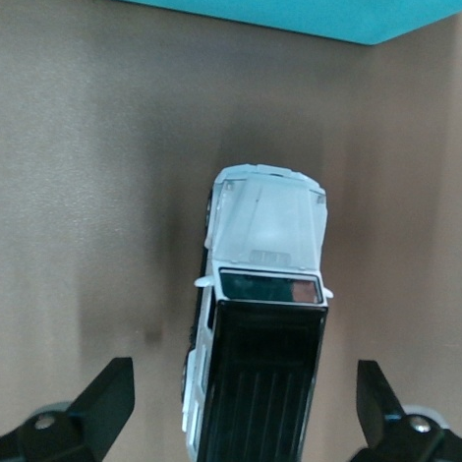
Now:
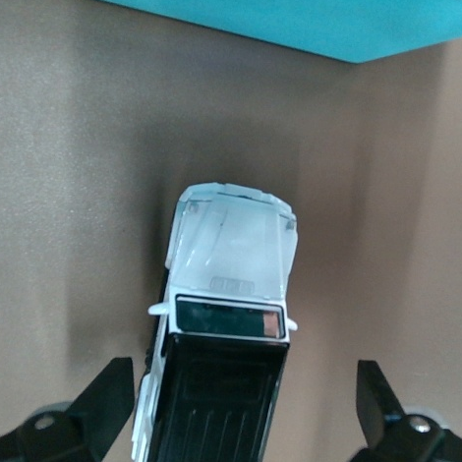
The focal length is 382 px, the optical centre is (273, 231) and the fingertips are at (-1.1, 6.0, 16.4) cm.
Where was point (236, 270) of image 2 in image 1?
[273, 243]
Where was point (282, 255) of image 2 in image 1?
[315, 228]
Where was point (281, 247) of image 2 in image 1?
[313, 220]
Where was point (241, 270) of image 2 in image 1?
[277, 243]
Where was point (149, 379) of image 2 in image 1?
[197, 351]
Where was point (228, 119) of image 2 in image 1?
[254, 106]
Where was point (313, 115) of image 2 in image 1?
[334, 98]
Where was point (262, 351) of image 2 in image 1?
[302, 315]
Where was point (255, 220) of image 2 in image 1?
[287, 196]
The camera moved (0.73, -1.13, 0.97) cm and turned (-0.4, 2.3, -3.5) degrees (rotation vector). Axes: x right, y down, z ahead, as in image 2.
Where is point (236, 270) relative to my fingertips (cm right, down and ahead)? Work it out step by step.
Match in image 1: (273, 243)
Lens distortion: small
Without the rotation = (273, 243) rotated by (0.4, -2.3, 3.5) degrees = (257, 240)
Shift in y = 240 - 270 = -30 px
Pixels from centre = 240 - 231 = 9 px
Depth = (focal length · move down - pixels from centre · move ahead) / shift = (382 · (-1.13) - 9 · 0.97) / (-30) = (-431.66 - 8.73) / (-30) = -440.39 / (-30) = 14.7 cm
Right of the camera = (x - centre x) · depth / focal length = (236 - 273) · 14.7 / 382 = -1.4 cm
Down from the camera = (y - centre y) · depth / focal length = (270 - 231) · 14.7 / 382 = 1.5 cm
Offset = (right, down, depth) - fingertips = (-1.4, 1.5, 14.7) - (-1.1, 6.0, 16.4) = (-0.3, -4.5, -1.7) cm
Would the fingertips close on that exact spot? no
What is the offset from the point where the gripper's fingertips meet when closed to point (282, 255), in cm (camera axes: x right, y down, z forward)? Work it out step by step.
Match in image 1: (315, 228)
Lens distortion: small
Without the rotation = (315, 228) rotated by (0.4, -2.3, 3.5) degrees = (300, 227)
Shift in y = 227 - 255 = -28 px
Pixels from centre = 227 - 231 = -4 px
Depth = (focal length · move down - pixels from centre · move ahead) / shift = (382 · (-1.13) - (-4) · 0.97) / (-28) = (-431.66 - (-3.88)) / (-28) = -427.78 / (-28) = 15.3 cm
Right of the camera = (x - centre x) · depth / focal length = (282 - 273) · 15.3 / 382 = 0.4 cm
Down from the camera = (y - centre y) · depth / focal length = (255 - 231) · 15.3 / 382 = 1.0 cm
Offset = (right, down, depth) - fingertips = (0.4, 1.0, 15.3) - (-1.1, 6.0, 16.4) = (1.5, -5.0, -1.1) cm
Would the fingertips close on that exact spot? no
